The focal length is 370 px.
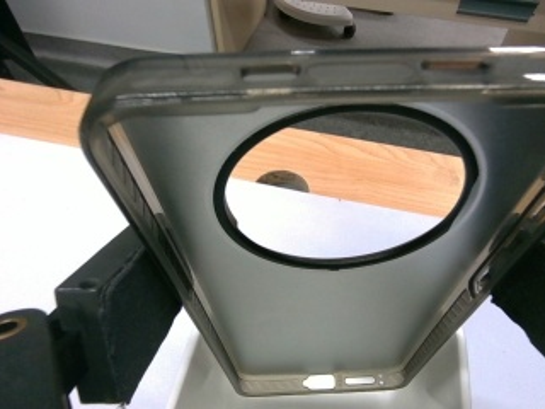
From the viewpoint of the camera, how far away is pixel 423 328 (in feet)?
0.344

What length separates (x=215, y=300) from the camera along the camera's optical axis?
0.301 ft

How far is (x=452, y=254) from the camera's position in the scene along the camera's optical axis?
2.94 inches

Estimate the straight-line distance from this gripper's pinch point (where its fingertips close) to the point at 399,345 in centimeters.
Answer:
4.6

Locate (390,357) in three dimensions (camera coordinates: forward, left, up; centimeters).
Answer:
(13.2, -4.4, -5.6)

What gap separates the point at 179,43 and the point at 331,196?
1.319 meters

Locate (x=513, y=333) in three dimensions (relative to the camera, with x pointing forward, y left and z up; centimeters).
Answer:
(22.0, -15.2, -8.1)

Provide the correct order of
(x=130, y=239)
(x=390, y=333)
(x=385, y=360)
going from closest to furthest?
(x=130, y=239)
(x=390, y=333)
(x=385, y=360)

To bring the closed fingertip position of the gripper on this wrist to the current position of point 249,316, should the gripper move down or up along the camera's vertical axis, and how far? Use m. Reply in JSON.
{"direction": "down", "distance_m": 0.021}

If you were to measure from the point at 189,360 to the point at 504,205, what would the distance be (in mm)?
107

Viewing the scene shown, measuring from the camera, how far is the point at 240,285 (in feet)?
0.282

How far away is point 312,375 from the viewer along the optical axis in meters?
0.155

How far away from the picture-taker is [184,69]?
1.93 inches

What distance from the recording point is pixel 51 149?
13.19 inches

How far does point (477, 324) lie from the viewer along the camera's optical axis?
0.225m

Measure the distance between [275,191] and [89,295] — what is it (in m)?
0.241

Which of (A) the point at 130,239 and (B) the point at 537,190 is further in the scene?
(A) the point at 130,239

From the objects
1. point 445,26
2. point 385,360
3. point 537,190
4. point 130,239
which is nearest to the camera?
point 537,190

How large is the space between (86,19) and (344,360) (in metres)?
1.646

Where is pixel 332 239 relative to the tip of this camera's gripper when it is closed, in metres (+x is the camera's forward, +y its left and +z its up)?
(0.159, -0.026, -0.017)

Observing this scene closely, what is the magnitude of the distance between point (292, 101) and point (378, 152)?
0.321m

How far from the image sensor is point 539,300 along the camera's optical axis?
2.91 inches

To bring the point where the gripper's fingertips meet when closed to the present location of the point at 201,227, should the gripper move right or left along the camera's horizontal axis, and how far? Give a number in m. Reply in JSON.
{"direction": "left", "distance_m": 0.031}

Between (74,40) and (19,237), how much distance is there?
1639 mm

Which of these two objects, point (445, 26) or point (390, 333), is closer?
point (390, 333)

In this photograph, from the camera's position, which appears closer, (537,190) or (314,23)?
(537,190)

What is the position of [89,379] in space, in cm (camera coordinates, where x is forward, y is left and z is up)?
(7.0, 3.3, -3.2)
